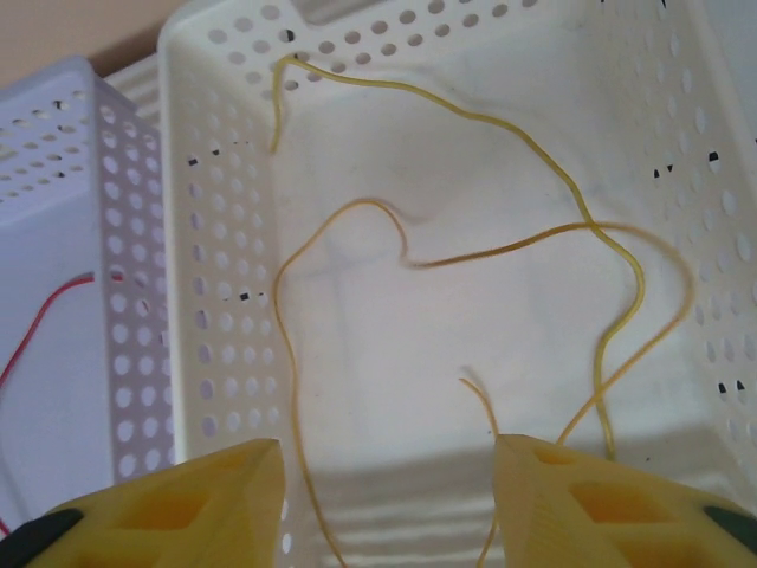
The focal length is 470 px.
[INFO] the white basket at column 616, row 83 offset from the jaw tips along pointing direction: 17.1cm.
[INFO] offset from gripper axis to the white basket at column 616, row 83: Right: 11.0cm, up: 6.2cm.
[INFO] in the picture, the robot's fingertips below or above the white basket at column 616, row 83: Below.
